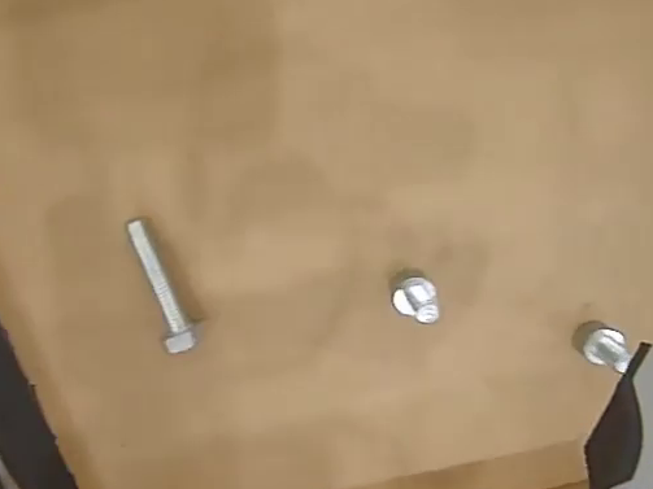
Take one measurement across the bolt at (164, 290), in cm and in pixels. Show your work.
Real size: about 4.1 cm
Edge pixels: (142, 219), (184, 350)
Size in the image = sqrt((184 - 142)^2 + (350 - 219)^2) = 138 px
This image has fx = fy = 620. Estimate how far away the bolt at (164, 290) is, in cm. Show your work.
Distance = focal length * real size / size in the image = 620 * 4.1 / 138 = 18.4 cm
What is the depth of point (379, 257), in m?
0.192
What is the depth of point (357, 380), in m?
0.206
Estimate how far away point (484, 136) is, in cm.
18.0
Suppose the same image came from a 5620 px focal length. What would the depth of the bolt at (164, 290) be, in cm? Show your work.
Distance = focal length * real size / size in the image = 5620 * 4.1 / 138 = 167.0 cm
